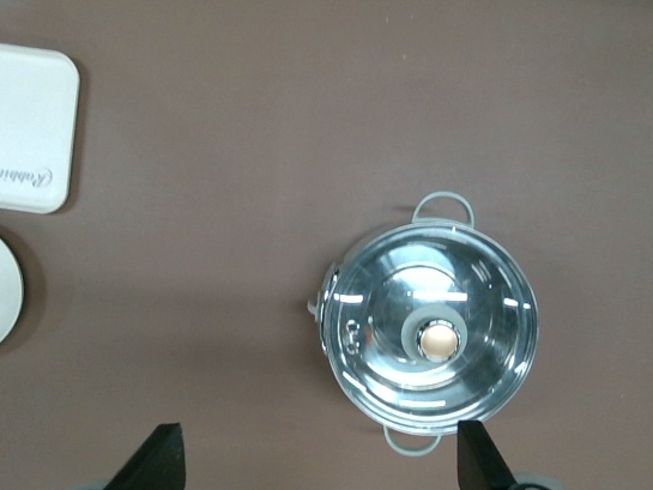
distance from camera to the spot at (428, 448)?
I'd say 64.3 centimeters.
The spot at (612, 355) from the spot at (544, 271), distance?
The distance is about 15.8 centimeters.
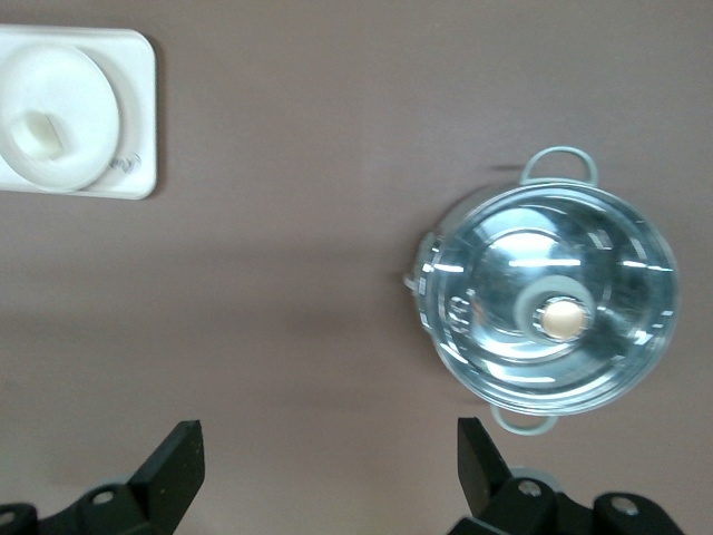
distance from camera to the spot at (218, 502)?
I'd say 68.6 centimeters.
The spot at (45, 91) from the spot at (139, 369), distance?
The distance is about 42.2 centimeters.
